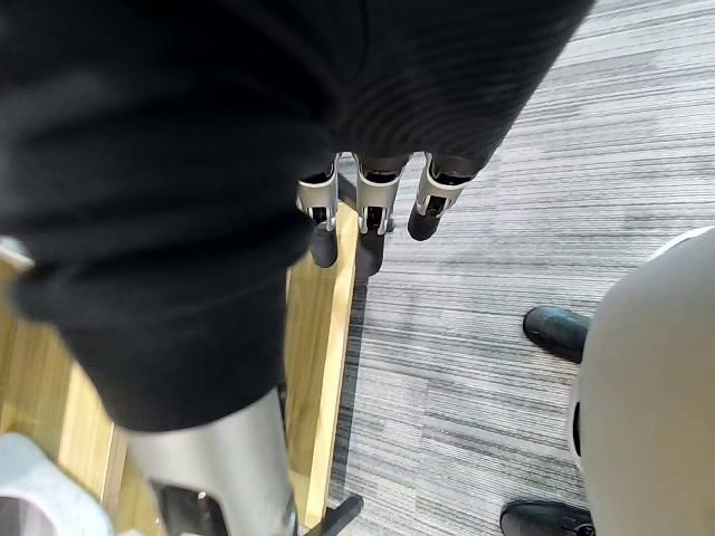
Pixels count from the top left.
Please compute the straight-line distance between point 498,362 and point 579,277. [meters] Number only.
Answer: 0.175
How much distance lies between point 120,510 and point 511,238, point to point (meters)? Number only.
Answer: 0.598
Can you measure point 333,482 to point 488,200 (meters)? Number only.
Answer: 0.605
In terms of distance to the camera, which is greater: point 511,238 or point 312,170?
Answer: point 511,238
